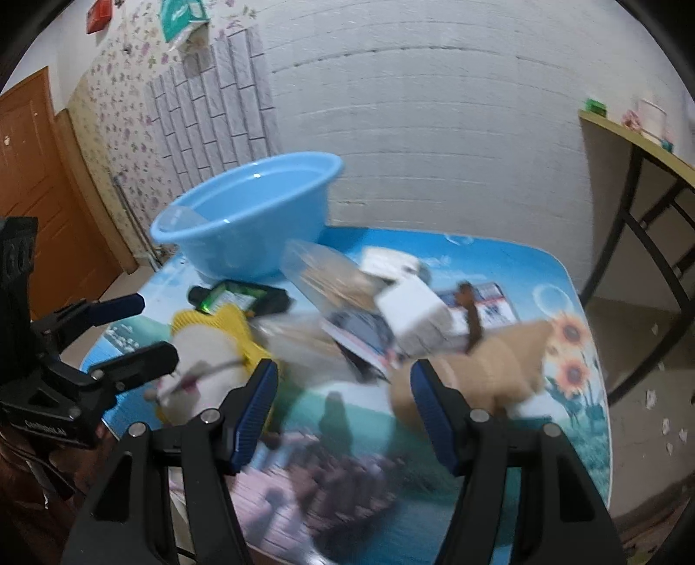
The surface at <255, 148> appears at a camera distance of 76.0 cm.
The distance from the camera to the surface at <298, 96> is 60.0 cm.
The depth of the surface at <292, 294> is 26.6 cm.
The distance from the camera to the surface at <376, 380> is 18.4 cm.
